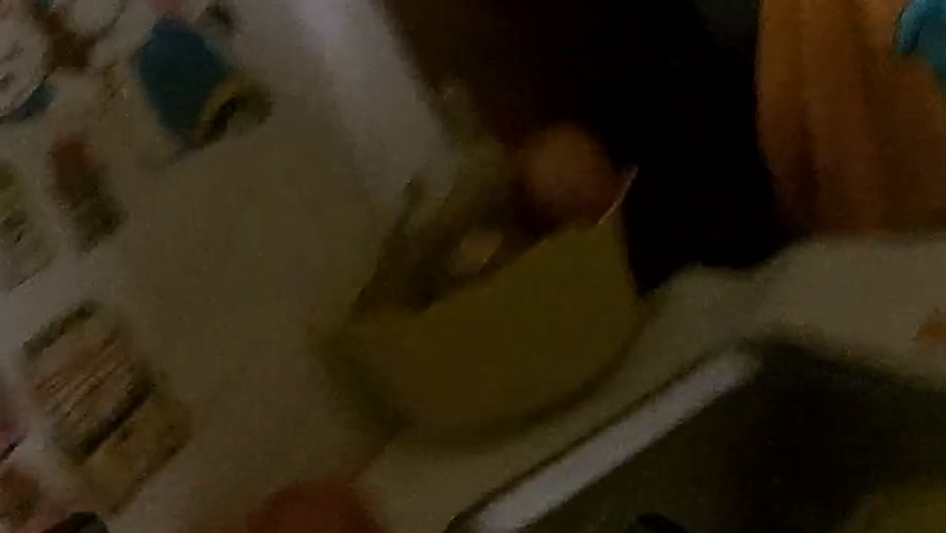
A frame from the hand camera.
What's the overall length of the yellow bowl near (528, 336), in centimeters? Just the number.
17.0
